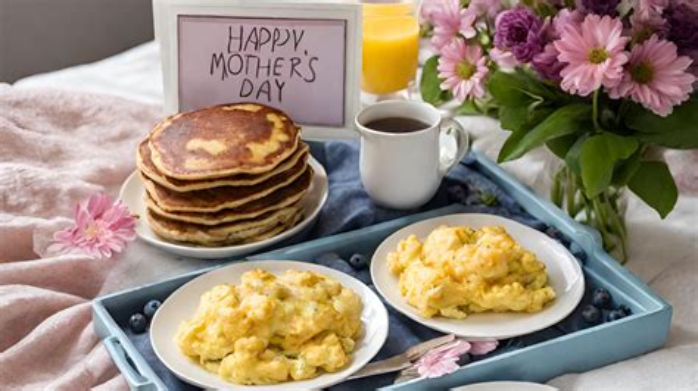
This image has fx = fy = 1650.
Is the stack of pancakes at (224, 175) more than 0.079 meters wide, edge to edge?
Yes.

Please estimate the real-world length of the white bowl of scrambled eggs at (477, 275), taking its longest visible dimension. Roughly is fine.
0.2 meters.

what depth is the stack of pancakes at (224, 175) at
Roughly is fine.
1.6 meters.

